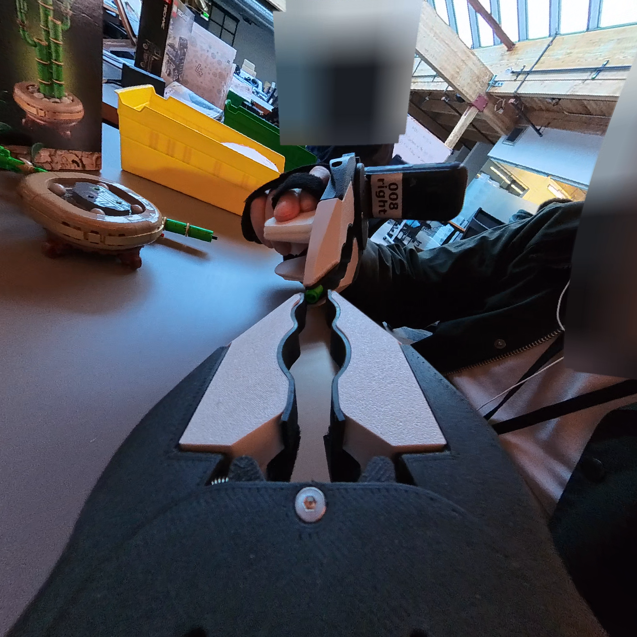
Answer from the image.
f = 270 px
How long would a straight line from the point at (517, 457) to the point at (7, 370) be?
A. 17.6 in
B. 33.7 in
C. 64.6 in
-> A
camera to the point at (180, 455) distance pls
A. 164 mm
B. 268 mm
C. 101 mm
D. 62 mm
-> D
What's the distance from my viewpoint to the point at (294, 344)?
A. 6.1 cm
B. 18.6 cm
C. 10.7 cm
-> C
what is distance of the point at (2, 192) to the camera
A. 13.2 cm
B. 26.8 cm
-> B
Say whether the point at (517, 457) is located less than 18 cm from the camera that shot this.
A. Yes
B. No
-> B
